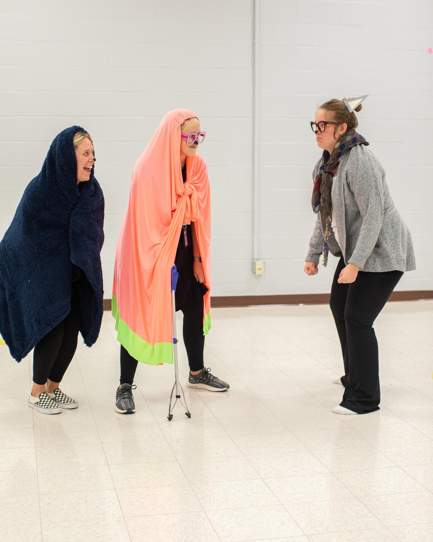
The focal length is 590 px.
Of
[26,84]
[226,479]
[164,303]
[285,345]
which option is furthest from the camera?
[26,84]

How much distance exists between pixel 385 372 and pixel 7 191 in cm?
314

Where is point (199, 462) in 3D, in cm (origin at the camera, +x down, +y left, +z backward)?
(71, 6, -218)

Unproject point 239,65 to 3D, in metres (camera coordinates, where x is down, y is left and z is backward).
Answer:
(-1.66, -0.19, -4.79)

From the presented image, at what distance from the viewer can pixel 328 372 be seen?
10.7 ft

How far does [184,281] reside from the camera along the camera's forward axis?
2777 mm

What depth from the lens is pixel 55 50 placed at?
4535mm

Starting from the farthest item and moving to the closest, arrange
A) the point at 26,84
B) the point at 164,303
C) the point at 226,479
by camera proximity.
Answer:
the point at 26,84 > the point at 164,303 > the point at 226,479

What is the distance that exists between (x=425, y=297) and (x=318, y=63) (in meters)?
2.25

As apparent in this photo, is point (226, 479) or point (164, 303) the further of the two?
point (164, 303)

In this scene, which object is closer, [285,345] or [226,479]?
[226,479]

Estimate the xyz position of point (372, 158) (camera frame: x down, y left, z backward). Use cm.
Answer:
(-47, -66, -249)

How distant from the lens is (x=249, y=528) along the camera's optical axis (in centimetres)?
174

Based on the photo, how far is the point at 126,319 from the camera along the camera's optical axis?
2617mm

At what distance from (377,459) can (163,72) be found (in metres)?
3.51

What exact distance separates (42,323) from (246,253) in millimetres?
2735

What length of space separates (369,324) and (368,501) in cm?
88

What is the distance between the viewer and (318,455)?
88.5 inches

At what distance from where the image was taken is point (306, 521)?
1.78 m

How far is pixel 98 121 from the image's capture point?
15.3ft

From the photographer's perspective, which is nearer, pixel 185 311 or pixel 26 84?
pixel 185 311

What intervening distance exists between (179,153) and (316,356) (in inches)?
65.1

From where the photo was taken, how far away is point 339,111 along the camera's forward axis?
254cm
